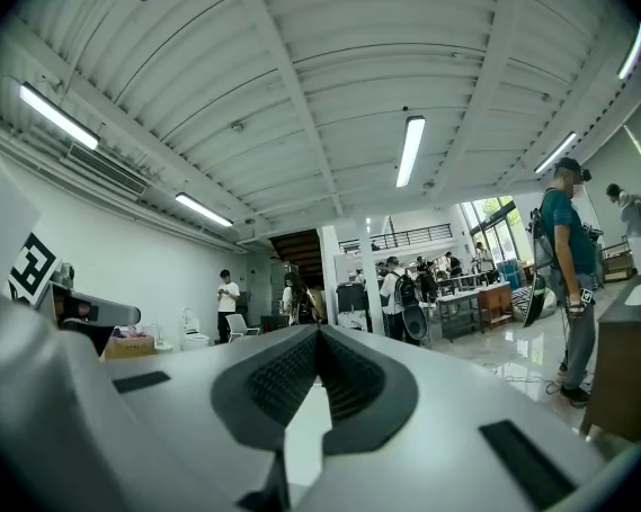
Q: Tell me if the spot at x=455, y=306 is nearer to the camera than 1 m.
A: No
Q: Tell me if the spot at x=256, y=275 is nearer to the camera than 11 m.
A: Yes
Q: Tell me if the spot at x=361, y=322 is nearer to the camera than 1 m.
A: No
Q: Tell me if the spot at x=240, y=307 is nearer to the camera than 3 m.
A: No
